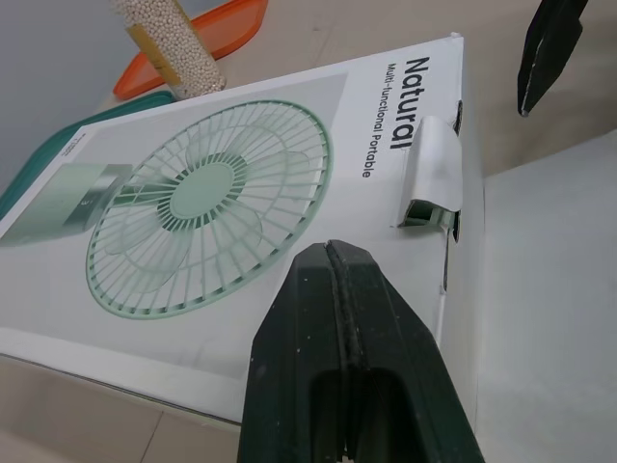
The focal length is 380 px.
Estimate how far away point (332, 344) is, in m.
0.061
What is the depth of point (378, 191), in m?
0.120
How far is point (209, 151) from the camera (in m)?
0.173
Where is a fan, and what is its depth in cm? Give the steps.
Location: (217, 203)
Edges: (92, 294), (323, 128)
Apparent size = √((323 − 92)² + (294 − 128)²) = 284 px
True size ≈ 10.9 cm
Depth = focal length × true size / apparent size = 380 × 10.9 / 284 = 14.6 cm
